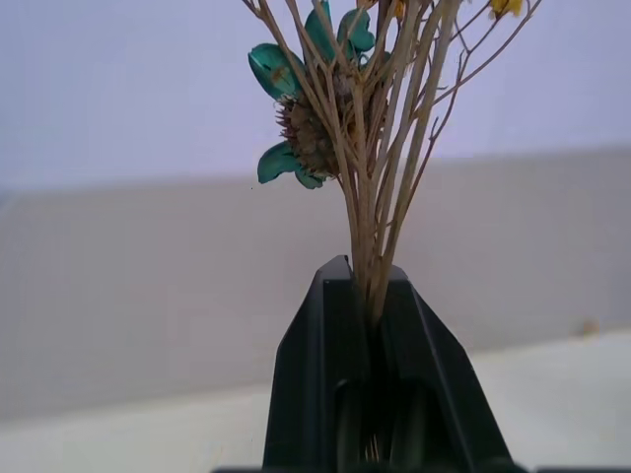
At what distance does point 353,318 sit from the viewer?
0.07 meters

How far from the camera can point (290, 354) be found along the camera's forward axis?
0.07 meters

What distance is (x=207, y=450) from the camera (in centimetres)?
28.8

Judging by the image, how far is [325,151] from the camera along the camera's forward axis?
0.10m

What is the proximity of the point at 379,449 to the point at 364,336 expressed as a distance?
0.89 inches

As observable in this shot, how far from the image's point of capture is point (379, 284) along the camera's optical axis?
0.07m

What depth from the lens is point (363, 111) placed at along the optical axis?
0.08 metres

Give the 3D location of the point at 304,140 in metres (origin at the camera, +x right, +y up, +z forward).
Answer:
(-0.003, 0.025, 0.099)

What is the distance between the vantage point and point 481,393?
0.06 meters

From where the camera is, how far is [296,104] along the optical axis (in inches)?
3.85

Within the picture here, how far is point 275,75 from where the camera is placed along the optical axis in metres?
0.10

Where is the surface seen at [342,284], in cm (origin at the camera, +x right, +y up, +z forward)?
(0.5, -0.9, 7.5)

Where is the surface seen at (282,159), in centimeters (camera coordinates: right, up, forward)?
(-0.9, 2.2, 10.7)
